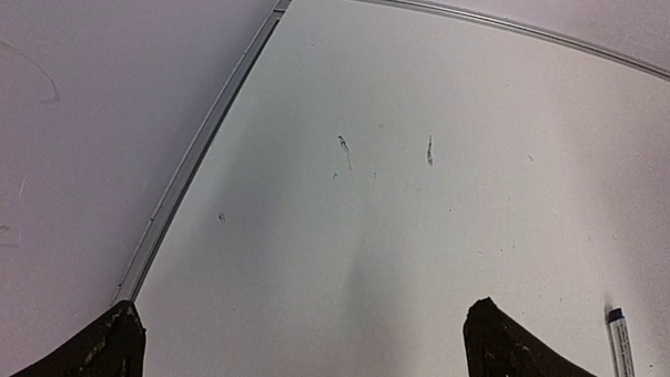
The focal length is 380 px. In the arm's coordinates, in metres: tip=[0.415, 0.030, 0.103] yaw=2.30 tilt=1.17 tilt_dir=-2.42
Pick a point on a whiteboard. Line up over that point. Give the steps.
Whiteboard: pixel (407, 166)
Going straight down, the gripper lands at: (306, 367)
Error right in the picture ≈ 0.070 m
Error up in the picture ≈ 0.131 m
Picture right, in the arm's axes = (cos(yaw), sin(yaw)) = (cos(2.30), sin(2.30)) = (-0.666, 0.746)
Picture up, in the arm's axes = (-sin(yaw), cos(yaw)) = (-0.746, -0.666)
Move = error right × picture right + error up × picture up = 0.070 × (-0.666, 0.746) + 0.131 × (-0.746, -0.666) = (-0.144, -0.035) m
Goal = tip + move = (0.415, 0.030) + (-0.144, -0.035) = (0.271, -0.005) m
Length of the move = √((-0.144)² + (-0.035)²) = 0.148 m
Lined up to begin with (within 0.02 m)? 0.148 ≥ 0.02, so no
